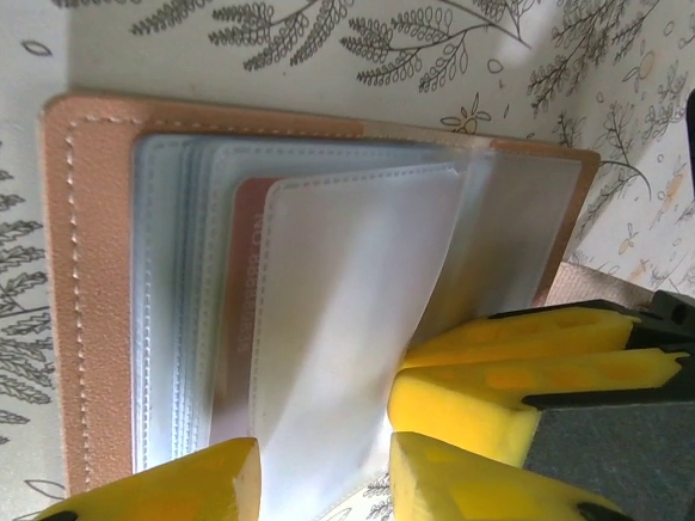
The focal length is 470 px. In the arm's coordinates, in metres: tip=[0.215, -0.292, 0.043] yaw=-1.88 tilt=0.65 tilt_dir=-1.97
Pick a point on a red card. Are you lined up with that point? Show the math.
Red card: pixel (241, 311)
Spot straight below the gripper: (269, 400)
Error right in the image ≈ -0.004 m
Error up in the image ≈ 0.026 m
Image right, in the arm's axes = (cos(yaw), sin(yaw)) = (cos(-1.88), sin(-1.88)) = (-0.304, -0.953)
Image up, in the arm's axes = (-sin(yaw), cos(yaw)) = (0.953, -0.304)
Move = error right · image right + error up · image up = -0.004 · (-0.304, -0.953) + 0.026 · (0.953, -0.304) = (0.026, -0.004) m
New position = tip + move = (0.215, -0.292) + (0.026, -0.004) = (0.241, -0.296) m
Distance to move = √(0.026² + (-0.004)²) = 0.026 m
Lined up (within 0.02 m)? 0.026 ≥ 0.02, so no
